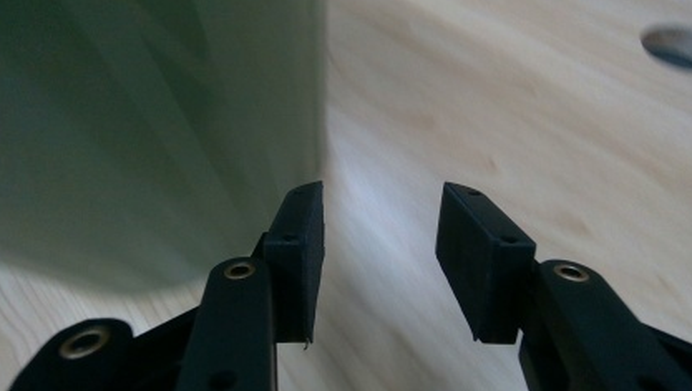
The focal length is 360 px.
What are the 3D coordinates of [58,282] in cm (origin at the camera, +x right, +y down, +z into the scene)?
(-12.5, 3.8, 15.6)

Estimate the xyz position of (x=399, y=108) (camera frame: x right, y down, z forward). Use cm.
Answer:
(3.1, -5.1, 20.9)

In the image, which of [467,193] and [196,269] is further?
[196,269]

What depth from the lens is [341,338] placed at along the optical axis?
0.141 metres

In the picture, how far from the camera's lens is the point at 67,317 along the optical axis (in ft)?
0.489

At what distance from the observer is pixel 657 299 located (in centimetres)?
14.4

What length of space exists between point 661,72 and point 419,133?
15.7 centimetres

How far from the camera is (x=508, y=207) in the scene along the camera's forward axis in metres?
0.170

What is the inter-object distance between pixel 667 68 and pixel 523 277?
23.6cm

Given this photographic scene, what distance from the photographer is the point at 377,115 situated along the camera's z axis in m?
0.207

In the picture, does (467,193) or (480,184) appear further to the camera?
(480,184)

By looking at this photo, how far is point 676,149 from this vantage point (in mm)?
185

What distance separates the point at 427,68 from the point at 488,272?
18.2 centimetres

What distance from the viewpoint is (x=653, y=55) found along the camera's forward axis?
0.743 ft

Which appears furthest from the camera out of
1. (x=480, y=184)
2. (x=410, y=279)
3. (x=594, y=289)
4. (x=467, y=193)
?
(x=480, y=184)

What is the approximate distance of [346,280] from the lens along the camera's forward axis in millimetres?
154

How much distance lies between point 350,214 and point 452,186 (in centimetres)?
7.6

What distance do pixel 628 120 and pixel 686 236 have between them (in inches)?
2.81

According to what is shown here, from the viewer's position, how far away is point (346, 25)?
0.258 meters

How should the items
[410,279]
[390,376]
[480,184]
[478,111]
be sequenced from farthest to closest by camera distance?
[478,111] > [480,184] > [410,279] > [390,376]

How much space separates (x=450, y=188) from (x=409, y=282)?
6.6 centimetres

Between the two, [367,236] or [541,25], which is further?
[541,25]

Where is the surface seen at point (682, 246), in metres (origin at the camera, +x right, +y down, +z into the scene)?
(0.147, 0.022, 0.156)
